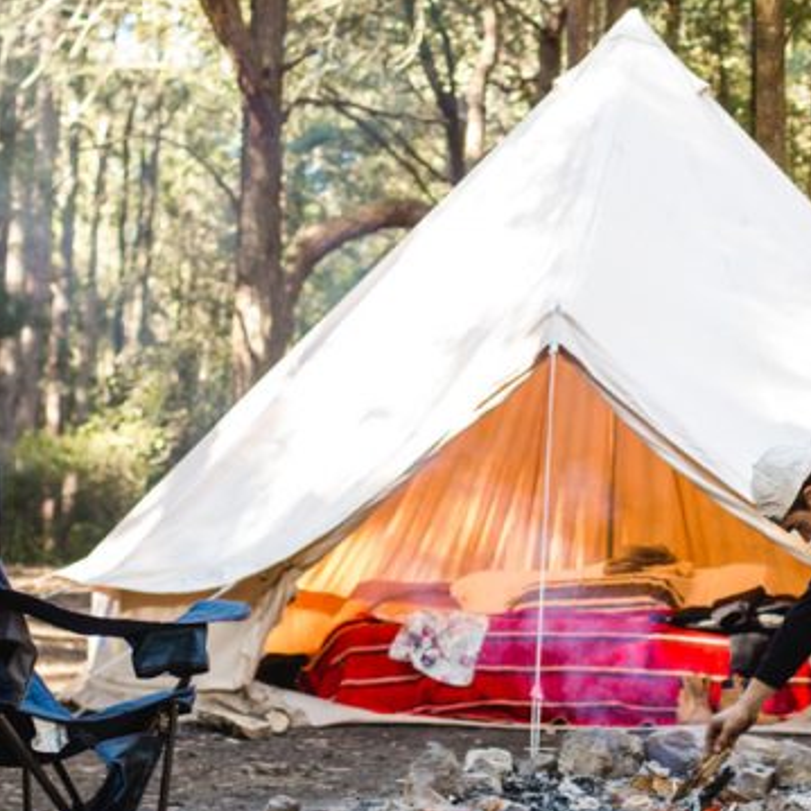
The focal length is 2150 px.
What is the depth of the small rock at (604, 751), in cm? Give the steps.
Endpoints: (557, 751), (644, 756)
Real span ~ 24.2 cm
Apparent span = sqrt((644 - 557)**2 + (756 - 751)**2) = 87 px
Distance from the camera = focal length * real span / apparent span = 2150 * 24.2 / 87 = 598.0 cm
